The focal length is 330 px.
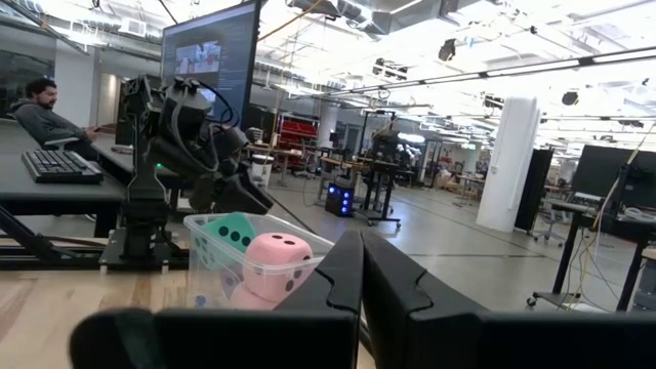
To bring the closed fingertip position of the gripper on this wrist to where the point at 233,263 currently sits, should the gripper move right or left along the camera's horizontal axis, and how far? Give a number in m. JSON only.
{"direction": "left", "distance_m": 0.149}

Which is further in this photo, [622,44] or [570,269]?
[622,44]

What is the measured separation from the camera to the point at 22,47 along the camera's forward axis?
4.899 metres

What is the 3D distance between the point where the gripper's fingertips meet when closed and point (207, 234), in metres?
0.454

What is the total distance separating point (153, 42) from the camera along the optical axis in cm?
539.4

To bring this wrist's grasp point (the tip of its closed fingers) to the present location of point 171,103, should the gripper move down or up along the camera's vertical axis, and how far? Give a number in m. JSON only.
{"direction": "up", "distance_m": 0.136}

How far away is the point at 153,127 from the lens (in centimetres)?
53.8

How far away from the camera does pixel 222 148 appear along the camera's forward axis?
0.522 m

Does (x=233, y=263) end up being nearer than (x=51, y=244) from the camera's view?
Yes

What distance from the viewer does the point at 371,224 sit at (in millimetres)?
4810

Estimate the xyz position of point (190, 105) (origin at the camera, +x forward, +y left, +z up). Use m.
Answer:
(0.479, 0.200, 0.117)

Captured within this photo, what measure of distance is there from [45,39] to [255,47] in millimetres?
6008

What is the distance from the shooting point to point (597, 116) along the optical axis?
5.232 m

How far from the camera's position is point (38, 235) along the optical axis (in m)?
0.602

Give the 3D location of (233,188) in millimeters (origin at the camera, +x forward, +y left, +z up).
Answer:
(503, 144, -3)

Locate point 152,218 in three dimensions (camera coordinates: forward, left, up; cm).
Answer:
(67.6, 36.0, -6.8)

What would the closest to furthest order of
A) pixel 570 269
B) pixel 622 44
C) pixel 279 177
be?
pixel 570 269 < pixel 622 44 < pixel 279 177

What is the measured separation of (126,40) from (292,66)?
2689 millimetres

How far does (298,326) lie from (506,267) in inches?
184.39

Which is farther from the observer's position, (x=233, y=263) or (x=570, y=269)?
(x=570, y=269)

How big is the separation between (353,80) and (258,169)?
239.8 cm

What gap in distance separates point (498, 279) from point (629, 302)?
1.137 metres

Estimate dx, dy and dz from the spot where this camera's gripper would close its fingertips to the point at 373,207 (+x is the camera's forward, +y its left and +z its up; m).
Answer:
(5.259, -0.721, -0.332)

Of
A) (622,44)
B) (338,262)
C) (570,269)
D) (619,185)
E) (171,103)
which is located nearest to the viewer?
(338,262)

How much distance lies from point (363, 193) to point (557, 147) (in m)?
3.474

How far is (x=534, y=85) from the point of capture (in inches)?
216.49

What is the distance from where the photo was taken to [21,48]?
16.060 ft
